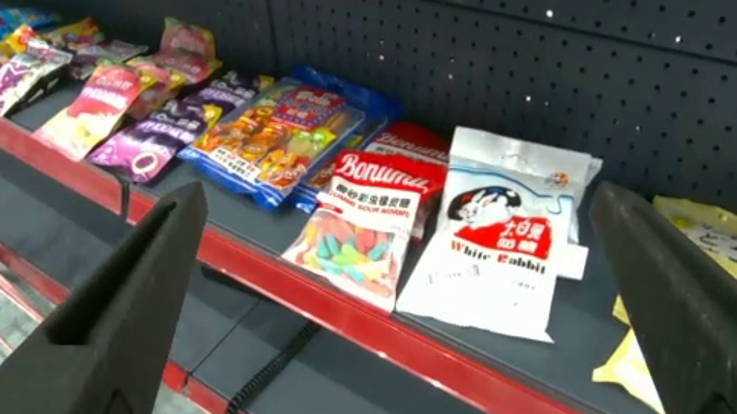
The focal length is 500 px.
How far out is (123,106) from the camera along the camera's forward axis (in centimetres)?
68.5

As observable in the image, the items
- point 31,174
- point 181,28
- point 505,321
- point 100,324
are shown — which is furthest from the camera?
point 31,174

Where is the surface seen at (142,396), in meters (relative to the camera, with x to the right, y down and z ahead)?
(-0.040, 0.034, 0.088)

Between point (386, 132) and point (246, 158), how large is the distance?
18.5 centimetres

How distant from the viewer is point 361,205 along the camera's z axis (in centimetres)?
53.1

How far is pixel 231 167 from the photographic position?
582 mm

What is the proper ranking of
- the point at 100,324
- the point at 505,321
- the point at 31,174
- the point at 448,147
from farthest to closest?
the point at 31,174
the point at 448,147
the point at 505,321
the point at 100,324

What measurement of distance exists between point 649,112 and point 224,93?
21.30 inches

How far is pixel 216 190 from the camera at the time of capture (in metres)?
0.592

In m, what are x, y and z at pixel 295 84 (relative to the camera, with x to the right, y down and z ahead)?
(-0.099, -0.169, 0.706)

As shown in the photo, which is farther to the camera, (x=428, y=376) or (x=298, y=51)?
(x=298, y=51)

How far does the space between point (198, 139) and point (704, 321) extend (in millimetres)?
606

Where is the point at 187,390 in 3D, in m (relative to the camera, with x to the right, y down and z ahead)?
(-0.318, 0.325, 0.877)

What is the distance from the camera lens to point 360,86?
678 millimetres

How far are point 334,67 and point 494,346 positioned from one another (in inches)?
17.79

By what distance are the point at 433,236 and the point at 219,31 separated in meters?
0.517

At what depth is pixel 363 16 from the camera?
64.7 centimetres

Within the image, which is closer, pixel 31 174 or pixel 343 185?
pixel 343 185

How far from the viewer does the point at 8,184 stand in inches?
46.48

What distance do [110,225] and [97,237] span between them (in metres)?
0.039

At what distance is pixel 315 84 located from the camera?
709 millimetres

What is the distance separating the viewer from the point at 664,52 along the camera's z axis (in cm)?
49.7

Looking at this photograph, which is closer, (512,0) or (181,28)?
(512,0)
